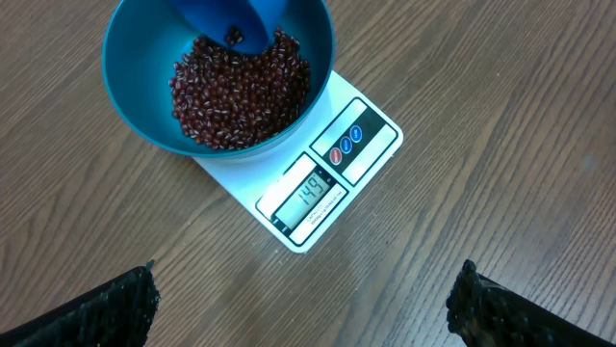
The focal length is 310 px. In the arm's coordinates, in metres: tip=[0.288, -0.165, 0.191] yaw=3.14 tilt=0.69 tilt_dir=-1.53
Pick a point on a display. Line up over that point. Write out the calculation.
Display: at (302, 200)
Spot straight below the gripper: (315, 260)
Error right in the picture ~ -0.011 m
Error up in the picture ~ 0.052 m
Picture right, in the arm's axes = (cos(yaw), sin(yaw)) = (cos(3.14), sin(3.14)) = (-1.000, 0.002)
Picture up, in the arm's axes = (-sin(yaw), cos(yaw)) = (-0.002, -1.000)
Move = error right * picture right + error up * picture up = -0.011 * (-1.000, 0.002) + 0.052 * (-0.002, -1.000) = (0.011, -0.052) m
Goal = tip + move = (0.288, -0.165) + (0.011, -0.052) = (0.299, -0.217) m
Length of the move = sqrt(0.011**2 + (-0.052)**2) = 0.053 m
Lined up to begin with (within 0.02 m)? 0.053 >= 0.02, so no
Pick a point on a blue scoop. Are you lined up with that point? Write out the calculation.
Blue scoop: at (213, 14)
Spot straight below the gripper: (315, 260)
Error right in the picture ~ -0.085 m
Error up in the picture ~ 0.200 m
Picture right, in the arm's axes = (cos(yaw), sin(yaw)) = (cos(3.14), sin(3.14)) = (-1.000, 0.002)
Picture up, in the arm's axes = (-sin(yaw), cos(yaw)) = (-0.002, -1.000)
Move = error right * picture right + error up * picture up = -0.085 * (-1.000, 0.002) + 0.200 * (-0.002, -1.000) = (0.085, -0.200) m
Goal = tip + move = (0.288, -0.165) + (0.085, -0.200) = (0.373, -0.365) m
Length of the move = sqrt(0.085**2 + (-0.200)**2) = 0.217 m
Lined up (within 0.02 m)? 0.217 >= 0.02, so no
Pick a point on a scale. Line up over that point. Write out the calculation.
Scale: at (295, 183)
Spot straight below the gripper: (315, 260)
Error right in the picture ~ -0.018 m
Error up in the picture ~ 0.067 m
Picture right, in the arm's axes = (cos(yaw), sin(yaw)) = (cos(3.14), sin(3.14)) = (-1.000, 0.002)
Picture up, in the arm's axes = (-sin(yaw), cos(yaw)) = (-0.002, -1.000)
Move = error right * picture right + error up * picture up = -0.018 * (-1.000, 0.002) + 0.067 * (-0.002, -1.000) = (0.018, -0.067) m
Goal = tip + move = (0.288, -0.165) + (0.018, -0.067) = (0.306, -0.232) m
Length of the move = sqrt(0.018**2 + (-0.067)**2) = 0.069 m
Lined up to begin with (within 0.02 m)? 0.069 >= 0.02, so no
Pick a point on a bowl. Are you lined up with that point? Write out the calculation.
Bowl: at (150, 35)
Spot straight below the gripper: (315, 260)
Error right in the picture ~ -0.136 m
Error up in the picture ~ 0.182 m
Picture right, in the arm's axes = (cos(yaw), sin(yaw)) = (cos(3.14), sin(3.14)) = (-1.000, 0.002)
Picture up, in the arm's axes = (-sin(yaw), cos(yaw)) = (-0.002, -1.000)
Move = error right * picture right + error up * picture up = -0.136 * (-1.000, 0.002) + 0.182 * (-0.002, -1.000) = (0.136, -0.182) m
Goal = tip + move = (0.288, -0.165) + (0.136, -0.182) = (0.424, -0.347) m
Length of the move = sqrt(0.136**2 + (-0.182)**2) = 0.227 m
Lined up (within 0.02 m)? 0.227 >= 0.02, so no
